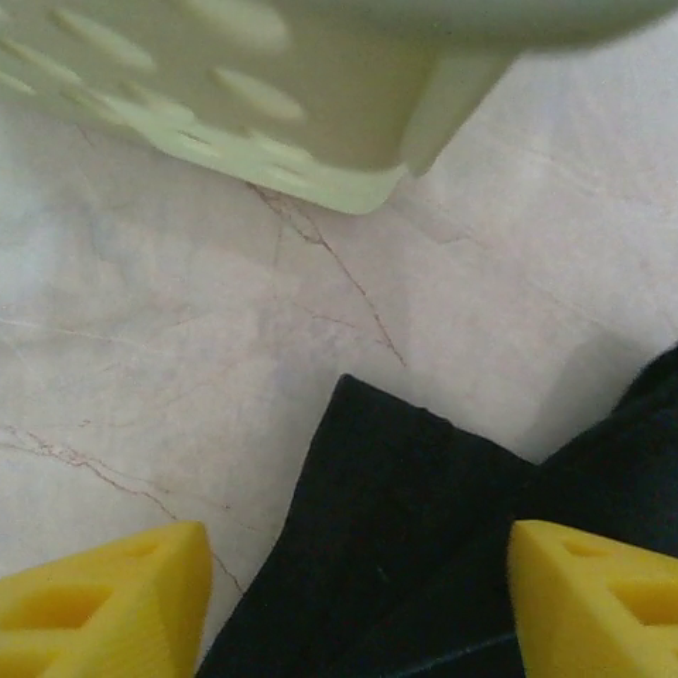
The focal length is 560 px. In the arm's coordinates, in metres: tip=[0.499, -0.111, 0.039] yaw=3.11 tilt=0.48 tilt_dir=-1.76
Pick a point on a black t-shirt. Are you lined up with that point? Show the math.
Black t-shirt: pixel (399, 493)
Going straight down, the gripper lands at: (354, 532)
Error right in the picture ≈ 0.008 m
Error up in the picture ≈ 0.007 m
Picture right, in the arm's axes = (cos(yaw), sin(yaw)) = (cos(3.11), sin(3.11)) = (-1.000, 0.032)
Picture up, in the arm's axes = (-sin(yaw), cos(yaw)) = (-0.032, -1.000)
Move = error right × picture right + error up × picture up = 0.008 × (-1.000, 0.032) + 0.007 × (-0.032, -1.000) = (-0.008, -0.007) m
Goal = tip + move = (0.499, -0.111) + (-0.008, -0.007) = (0.491, -0.118) m
Distance to move = √((-0.008)² + (-0.007)²) = 0.011 m
Lined up (within 0.02 m)? 0.011 < 0.02, so yes
